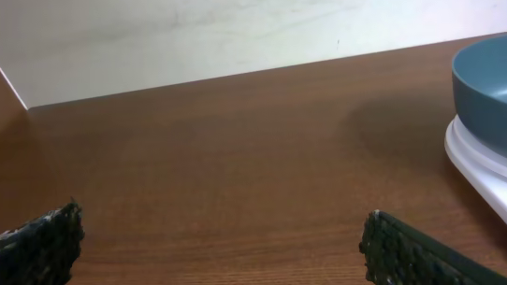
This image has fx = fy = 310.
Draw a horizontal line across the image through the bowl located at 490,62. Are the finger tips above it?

Nope.

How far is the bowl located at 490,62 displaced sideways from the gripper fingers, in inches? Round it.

Roughly 11 inches right.

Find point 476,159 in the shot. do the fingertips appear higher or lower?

The fingertips are lower in the shot.

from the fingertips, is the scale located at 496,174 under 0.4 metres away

yep

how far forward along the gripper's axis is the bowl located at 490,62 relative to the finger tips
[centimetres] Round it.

Estimated 24 centimetres.

